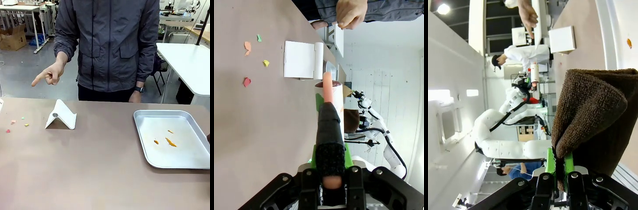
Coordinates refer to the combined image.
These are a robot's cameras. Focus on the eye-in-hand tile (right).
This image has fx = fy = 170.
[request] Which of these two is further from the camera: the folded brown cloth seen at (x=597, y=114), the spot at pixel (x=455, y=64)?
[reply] The spot at pixel (x=455, y=64).
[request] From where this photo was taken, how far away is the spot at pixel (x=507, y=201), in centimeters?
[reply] Approx. 8.6 cm.
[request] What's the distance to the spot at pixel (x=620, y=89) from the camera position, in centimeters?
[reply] Approx. 11.1 cm.
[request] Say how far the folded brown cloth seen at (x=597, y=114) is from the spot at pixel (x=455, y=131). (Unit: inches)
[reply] Approx. 142.4 in.
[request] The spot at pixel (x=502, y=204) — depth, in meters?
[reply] Approx. 0.083 m.
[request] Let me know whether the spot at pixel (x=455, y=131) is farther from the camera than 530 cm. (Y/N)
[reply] N.
